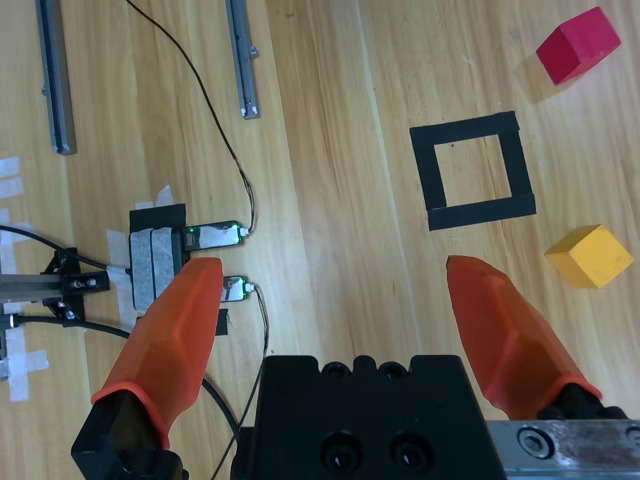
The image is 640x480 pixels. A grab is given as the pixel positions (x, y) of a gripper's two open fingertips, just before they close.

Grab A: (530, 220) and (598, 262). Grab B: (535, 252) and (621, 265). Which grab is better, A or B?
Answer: B

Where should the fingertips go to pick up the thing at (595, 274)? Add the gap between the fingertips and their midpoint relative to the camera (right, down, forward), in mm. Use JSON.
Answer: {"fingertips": [[547, 232], [600, 292]], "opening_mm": 71, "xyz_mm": [231, 13, 353]}

